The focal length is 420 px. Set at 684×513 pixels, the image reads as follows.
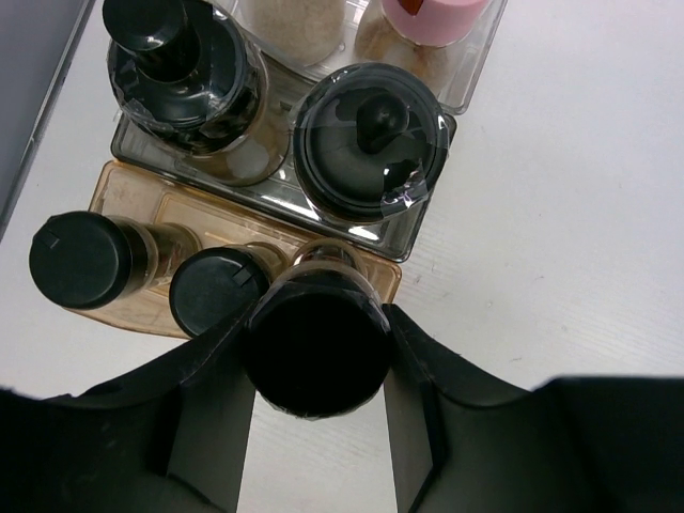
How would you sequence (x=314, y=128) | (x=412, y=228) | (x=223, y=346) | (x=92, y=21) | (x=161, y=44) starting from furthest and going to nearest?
1. (x=92, y=21)
2. (x=412, y=228)
3. (x=314, y=128)
4. (x=161, y=44)
5. (x=223, y=346)

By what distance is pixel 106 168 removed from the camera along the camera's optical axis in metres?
0.206

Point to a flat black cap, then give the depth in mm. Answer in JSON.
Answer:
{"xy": [317, 361], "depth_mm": 116}

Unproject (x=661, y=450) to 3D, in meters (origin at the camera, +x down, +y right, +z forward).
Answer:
(0.014, 0.024, 0.031)

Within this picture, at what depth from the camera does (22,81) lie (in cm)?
28.1

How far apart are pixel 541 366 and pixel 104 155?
325 millimetres

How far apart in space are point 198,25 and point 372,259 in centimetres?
12.7

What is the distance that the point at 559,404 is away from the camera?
0.035 metres

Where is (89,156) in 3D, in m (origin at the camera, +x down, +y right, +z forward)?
(-0.070, -0.163, 0.272)

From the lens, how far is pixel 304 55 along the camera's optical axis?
0.250 meters

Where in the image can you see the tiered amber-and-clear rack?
[230, 219]

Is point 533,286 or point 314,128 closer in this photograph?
point 314,128

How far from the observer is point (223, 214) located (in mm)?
270

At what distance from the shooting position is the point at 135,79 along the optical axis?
156 mm

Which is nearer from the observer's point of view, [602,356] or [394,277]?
[394,277]

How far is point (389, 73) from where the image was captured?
0.162 metres

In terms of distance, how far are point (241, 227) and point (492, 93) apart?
189 millimetres

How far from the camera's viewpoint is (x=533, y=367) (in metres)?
0.283

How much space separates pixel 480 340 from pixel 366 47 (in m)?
0.198
